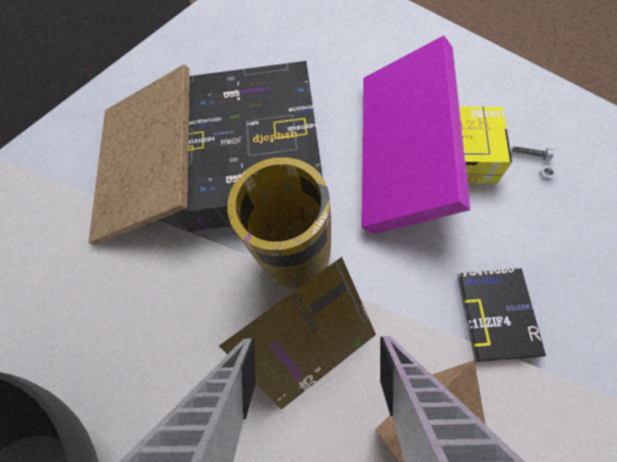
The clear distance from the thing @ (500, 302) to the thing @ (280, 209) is 0.085 m.
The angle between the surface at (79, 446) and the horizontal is 83°.
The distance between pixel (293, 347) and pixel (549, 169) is 0.225 m.
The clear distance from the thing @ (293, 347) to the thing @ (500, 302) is 0.058 m.
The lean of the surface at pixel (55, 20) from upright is 0°.
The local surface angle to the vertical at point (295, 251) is 0°.
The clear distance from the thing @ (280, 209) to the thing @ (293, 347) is 0.014 m.
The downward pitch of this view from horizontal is 67°.
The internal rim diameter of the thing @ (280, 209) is 0.045 m.
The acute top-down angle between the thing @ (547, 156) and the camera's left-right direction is 14°.
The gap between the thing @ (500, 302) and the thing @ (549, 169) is 0.077 m.
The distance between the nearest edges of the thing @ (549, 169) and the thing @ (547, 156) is 0.005 m.
